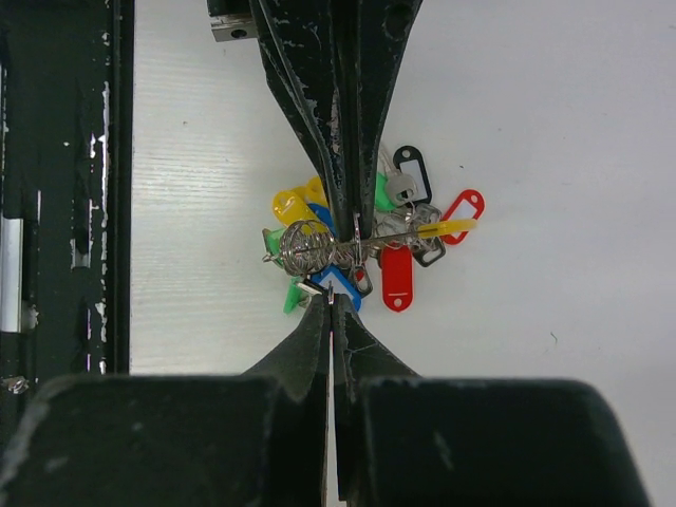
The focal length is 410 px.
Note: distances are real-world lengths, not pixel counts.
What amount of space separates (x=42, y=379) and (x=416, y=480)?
0.292m

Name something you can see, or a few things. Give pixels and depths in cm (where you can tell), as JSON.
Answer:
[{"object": "coloured plastic key tags", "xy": [397, 280], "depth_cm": 29.2}, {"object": "keyring", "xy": [306, 249]}]

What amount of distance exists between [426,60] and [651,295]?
26.4cm

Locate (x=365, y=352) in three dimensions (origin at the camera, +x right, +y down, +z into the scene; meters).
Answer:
(0.006, 0.021, 0.091)

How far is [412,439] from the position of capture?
0.031 metres

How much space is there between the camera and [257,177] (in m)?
0.283

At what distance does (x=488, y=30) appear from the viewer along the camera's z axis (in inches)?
12.84

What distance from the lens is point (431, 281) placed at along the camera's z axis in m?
0.301

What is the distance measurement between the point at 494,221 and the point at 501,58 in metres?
0.132

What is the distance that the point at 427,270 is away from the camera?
301 mm

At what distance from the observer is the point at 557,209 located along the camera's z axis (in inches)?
12.82

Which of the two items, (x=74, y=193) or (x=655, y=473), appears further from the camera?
(x=655, y=473)

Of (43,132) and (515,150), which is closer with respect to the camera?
(43,132)

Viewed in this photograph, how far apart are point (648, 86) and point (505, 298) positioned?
0.756 ft

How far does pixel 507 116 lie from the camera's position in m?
0.324

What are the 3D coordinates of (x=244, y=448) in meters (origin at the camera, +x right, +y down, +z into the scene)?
(-0.007, 0.014, 0.030)

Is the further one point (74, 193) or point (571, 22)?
point (571, 22)

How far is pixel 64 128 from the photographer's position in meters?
0.260
